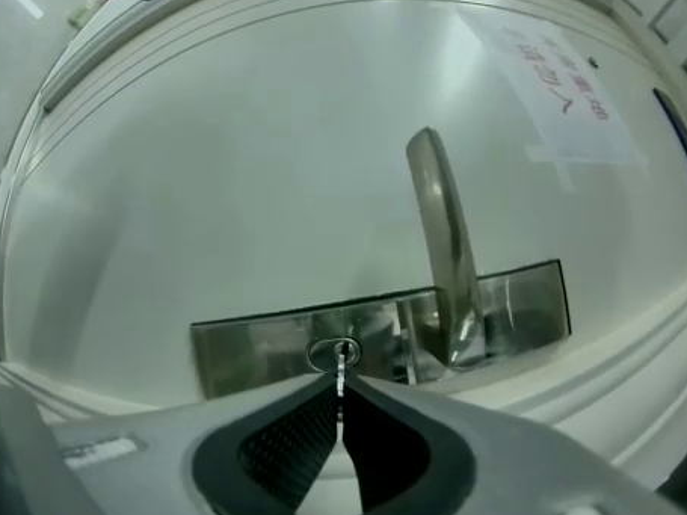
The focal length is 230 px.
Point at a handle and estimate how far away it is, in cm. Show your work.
Location: (438, 234)
Opposite edges: (427, 249), (471, 243)
Size in pixels = √((471 - 427)² + (249 - 243)²) = 44 px
Physical size ≈ 2.3 cm
Depth = focal length × physical size / size in pixels = 230 × 2.3 / 44 = 12.0 cm
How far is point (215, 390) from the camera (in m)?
0.168
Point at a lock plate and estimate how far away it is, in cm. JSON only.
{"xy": [251, 346], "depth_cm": 17.1}
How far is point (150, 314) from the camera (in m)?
0.190
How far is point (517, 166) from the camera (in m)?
0.178
